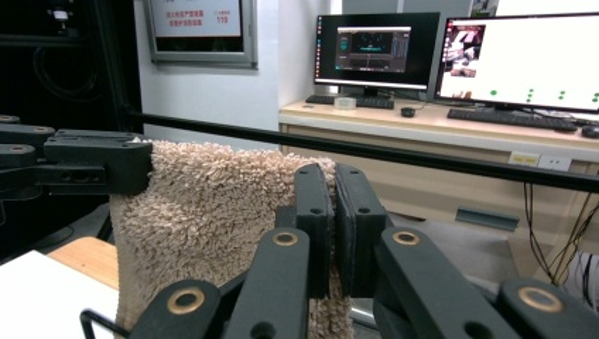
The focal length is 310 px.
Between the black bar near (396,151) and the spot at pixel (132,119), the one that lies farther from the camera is the spot at pixel (132,119).
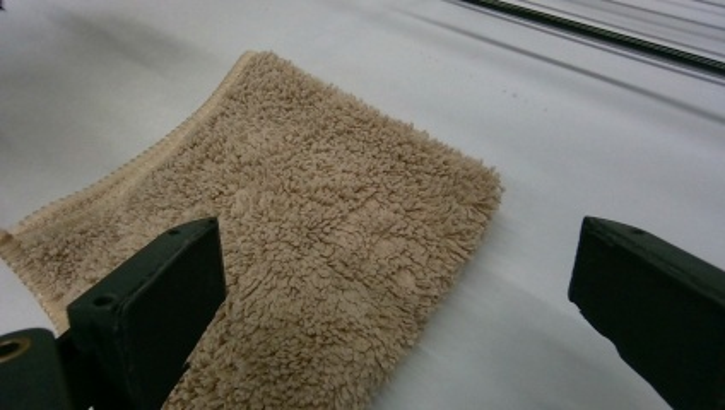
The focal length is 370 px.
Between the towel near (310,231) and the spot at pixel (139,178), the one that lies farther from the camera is the spot at pixel (139,178).
